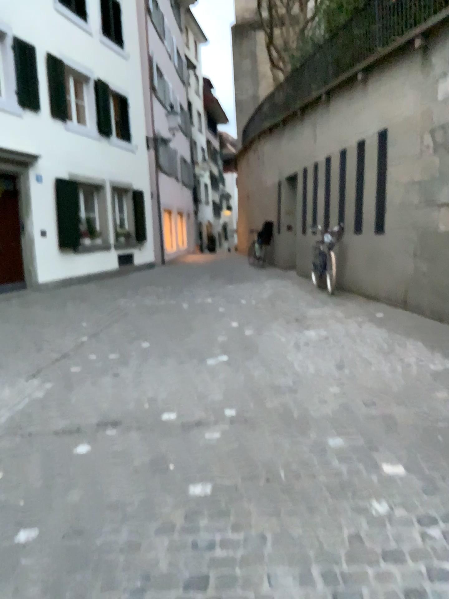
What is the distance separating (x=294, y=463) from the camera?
2.70 m

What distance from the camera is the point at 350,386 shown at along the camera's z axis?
3828mm

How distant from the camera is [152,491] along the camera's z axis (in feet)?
8.28

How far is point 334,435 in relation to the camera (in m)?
3.00

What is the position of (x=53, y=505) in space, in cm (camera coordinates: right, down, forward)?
(-83, 104, 247)

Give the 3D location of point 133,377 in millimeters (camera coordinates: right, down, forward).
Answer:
(-818, 760, 4570)

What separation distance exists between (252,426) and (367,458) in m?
0.82

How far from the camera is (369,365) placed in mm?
4305

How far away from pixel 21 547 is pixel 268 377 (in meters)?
2.47

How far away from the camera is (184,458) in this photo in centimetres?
287

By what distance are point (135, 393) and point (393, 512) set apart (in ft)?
7.93

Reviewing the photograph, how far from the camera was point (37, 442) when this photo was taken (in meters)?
3.29

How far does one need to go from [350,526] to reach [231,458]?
87 cm

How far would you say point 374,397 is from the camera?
140 inches

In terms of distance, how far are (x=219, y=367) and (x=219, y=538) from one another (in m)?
2.57

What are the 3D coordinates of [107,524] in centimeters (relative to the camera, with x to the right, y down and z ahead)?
(-52, 104, 226)

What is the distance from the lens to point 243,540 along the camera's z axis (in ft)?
6.78
